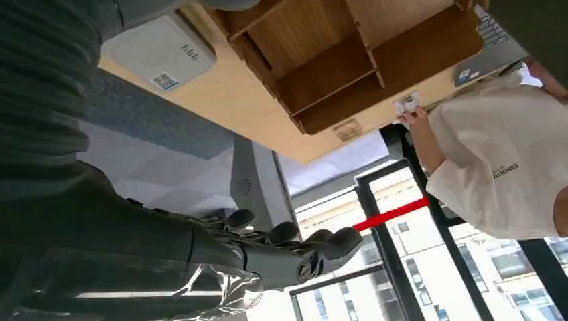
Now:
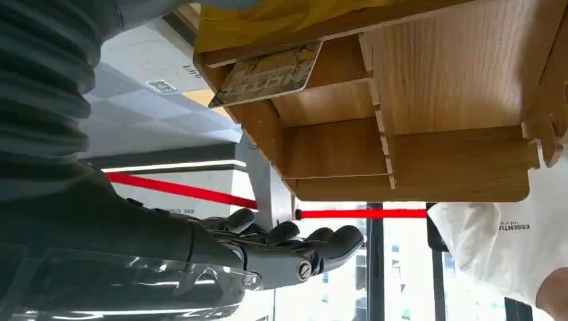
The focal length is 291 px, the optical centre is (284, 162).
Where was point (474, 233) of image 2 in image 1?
[474, 188]
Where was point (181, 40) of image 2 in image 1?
[177, 18]
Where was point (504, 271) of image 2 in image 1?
[516, 213]
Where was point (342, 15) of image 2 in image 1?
out of view
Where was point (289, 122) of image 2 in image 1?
[280, 71]
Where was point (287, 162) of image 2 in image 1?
[290, 99]
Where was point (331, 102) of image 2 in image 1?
[309, 36]
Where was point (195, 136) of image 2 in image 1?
[182, 214]
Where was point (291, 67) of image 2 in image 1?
out of view
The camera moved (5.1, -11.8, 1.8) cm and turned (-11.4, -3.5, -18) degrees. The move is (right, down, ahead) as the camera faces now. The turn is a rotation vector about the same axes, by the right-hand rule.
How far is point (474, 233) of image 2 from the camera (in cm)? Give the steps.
Same point in image 1: (474, 188)
Lens distortion: small
Without the rotation = (474, 188) rotated by (11.4, 3.5, 18) degrees = (487, 193)
Disparity in y = 193 - 233 = -40 px
Pixels from centre = 193 - 162 = 31 px
Depth = (focal length * move down - pixels from centre * move ahead) / disparity = (291 * (-11.8) - 31 * 1.8) / (-40) = (-3433.8 - 55.8) / (-40) = -3489.6 / (-40) = 87.2 cm
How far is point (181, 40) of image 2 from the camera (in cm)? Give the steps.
Same point in image 1: (177, 18)
Lens distortion: small
Without the rotation = (177, 18) rotated by (11.4, 3.5, 18) degrees = (248, -87)
Disparity in y = -87 - 40 = -127 px
Pixels from centre = -87 - 162 = -249 px
Depth = (focal length * move down - pixels from centre * move ahead) / disparity = (291 * (-11.8) - (-249) * 1.8) / (-127) = (-3433.8 - (-448.2)) / (-127) = -2985.6 / (-127) = 23.5 cm
